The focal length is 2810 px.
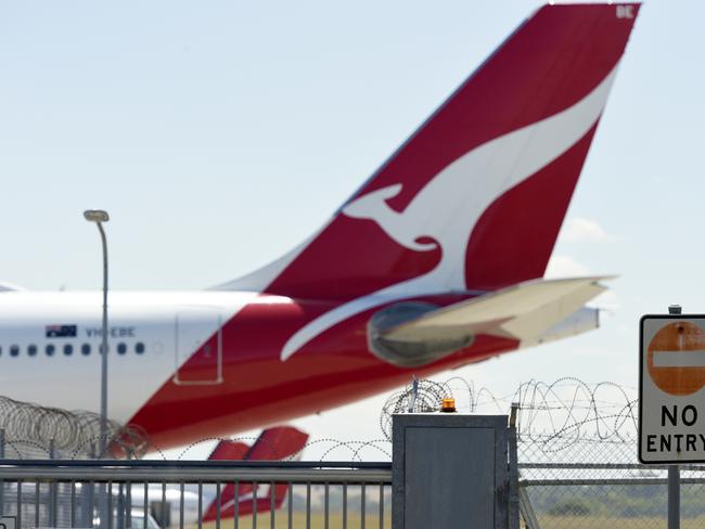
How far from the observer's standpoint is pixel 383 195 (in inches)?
2157

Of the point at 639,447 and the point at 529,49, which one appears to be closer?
the point at 639,447

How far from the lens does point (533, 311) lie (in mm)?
46969

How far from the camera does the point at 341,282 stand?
53812mm

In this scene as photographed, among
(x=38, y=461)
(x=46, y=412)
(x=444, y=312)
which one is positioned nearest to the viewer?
(x=38, y=461)

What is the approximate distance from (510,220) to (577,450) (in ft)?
118

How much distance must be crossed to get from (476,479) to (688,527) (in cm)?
554

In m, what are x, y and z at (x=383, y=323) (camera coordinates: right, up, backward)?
(0.56, -1.07, -51.03)

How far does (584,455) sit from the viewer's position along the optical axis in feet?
60.9

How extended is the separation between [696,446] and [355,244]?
40138 millimetres

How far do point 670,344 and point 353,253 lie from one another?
39.8 metres

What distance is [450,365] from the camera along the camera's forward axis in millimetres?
51187

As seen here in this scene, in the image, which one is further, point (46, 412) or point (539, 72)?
point (539, 72)

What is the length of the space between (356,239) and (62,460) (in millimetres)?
36363

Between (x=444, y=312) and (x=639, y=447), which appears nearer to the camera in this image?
(x=639, y=447)

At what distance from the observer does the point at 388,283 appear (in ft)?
175

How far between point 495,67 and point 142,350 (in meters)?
9.25

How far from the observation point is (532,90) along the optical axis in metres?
54.5

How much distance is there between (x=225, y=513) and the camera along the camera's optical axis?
63.5 m

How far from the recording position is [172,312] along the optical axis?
51594 mm

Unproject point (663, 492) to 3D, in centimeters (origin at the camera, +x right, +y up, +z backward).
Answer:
(224, -165, -2031)

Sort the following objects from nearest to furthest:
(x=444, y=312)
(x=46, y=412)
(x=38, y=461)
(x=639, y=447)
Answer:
(x=639, y=447) → (x=38, y=461) → (x=46, y=412) → (x=444, y=312)

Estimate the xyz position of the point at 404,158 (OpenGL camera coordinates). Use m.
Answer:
(1.00, 2.06, -54.75)
